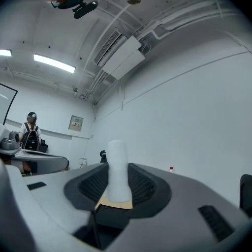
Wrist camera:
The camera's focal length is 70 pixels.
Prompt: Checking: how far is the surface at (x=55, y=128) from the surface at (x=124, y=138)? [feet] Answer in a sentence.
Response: It comes to 8.4 feet.

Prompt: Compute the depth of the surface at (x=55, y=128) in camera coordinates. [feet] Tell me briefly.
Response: About 6.4 feet from the camera.

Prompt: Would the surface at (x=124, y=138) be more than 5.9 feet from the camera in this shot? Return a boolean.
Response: False

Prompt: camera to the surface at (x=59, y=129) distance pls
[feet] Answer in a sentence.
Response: I'd estimate 6.8 feet.

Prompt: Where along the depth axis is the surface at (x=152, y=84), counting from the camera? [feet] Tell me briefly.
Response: Looks like 4.1 feet.

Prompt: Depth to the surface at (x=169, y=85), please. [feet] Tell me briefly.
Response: Maybe 3.2 feet.

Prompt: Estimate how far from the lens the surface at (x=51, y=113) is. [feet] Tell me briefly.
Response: Roughly 6.3 feet from the viewpoint.

